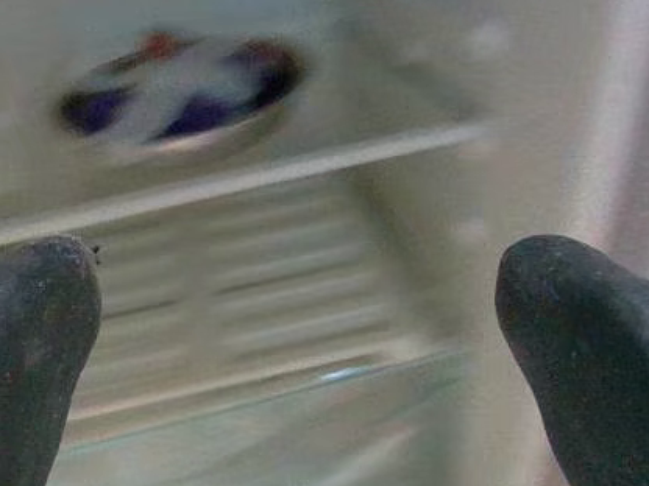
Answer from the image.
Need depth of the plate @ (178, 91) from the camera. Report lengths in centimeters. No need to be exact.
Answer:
Looks like 39 centimeters.
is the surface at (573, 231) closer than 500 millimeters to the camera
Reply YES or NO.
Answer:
YES
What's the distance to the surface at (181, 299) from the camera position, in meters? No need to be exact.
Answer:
Estimated at 0.51 meters.
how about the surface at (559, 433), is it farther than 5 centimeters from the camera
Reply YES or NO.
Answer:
YES
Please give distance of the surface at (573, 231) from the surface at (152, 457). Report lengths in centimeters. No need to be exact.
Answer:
Roughly 34 centimeters.
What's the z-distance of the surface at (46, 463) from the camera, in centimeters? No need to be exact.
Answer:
8 centimeters from the camera.
